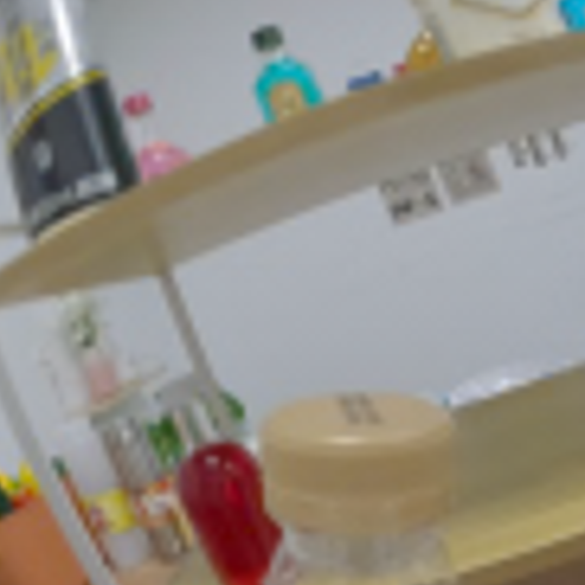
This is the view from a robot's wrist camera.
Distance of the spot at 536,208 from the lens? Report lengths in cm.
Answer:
188.5 cm.
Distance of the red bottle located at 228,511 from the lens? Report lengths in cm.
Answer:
21.2 cm.
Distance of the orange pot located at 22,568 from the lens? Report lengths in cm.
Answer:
58.4 cm.
